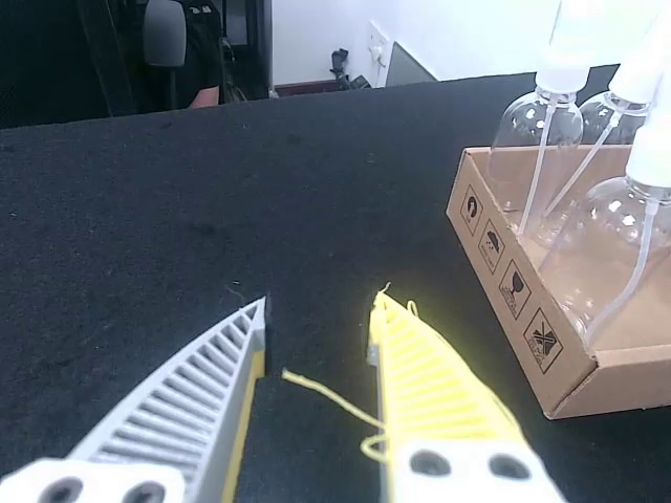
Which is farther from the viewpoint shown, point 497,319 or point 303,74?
point 303,74

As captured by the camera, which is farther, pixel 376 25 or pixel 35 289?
pixel 376 25

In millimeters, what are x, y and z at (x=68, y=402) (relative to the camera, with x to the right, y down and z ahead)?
(-119, 75, 225)

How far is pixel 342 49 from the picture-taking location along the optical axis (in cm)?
147.5

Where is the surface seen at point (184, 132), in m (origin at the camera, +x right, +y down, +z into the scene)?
(-0.116, -0.094, 0.402)

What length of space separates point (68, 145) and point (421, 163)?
0.28m

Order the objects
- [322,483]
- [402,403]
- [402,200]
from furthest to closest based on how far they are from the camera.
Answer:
[402,200] > [322,483] > [402,403]

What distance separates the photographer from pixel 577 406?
0.684 ft

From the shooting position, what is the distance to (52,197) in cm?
32.9

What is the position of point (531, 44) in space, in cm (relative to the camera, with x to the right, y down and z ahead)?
(37.8, -36.1, 86.4)

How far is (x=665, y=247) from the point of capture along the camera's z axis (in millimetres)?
187

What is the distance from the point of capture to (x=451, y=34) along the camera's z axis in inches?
41.60

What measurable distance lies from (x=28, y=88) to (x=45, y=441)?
1.696ft

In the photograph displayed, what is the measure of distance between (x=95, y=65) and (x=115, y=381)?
0.48 m

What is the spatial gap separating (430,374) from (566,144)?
18.7 centimetres

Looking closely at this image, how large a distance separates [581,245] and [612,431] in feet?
0.30

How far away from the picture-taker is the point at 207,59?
0.82m

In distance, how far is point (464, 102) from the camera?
473 mm

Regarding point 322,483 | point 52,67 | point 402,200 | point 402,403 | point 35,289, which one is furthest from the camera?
point 52,67

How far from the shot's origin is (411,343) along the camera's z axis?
10.9 centimetres

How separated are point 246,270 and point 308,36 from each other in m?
1.32

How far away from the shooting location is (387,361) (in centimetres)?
10.4
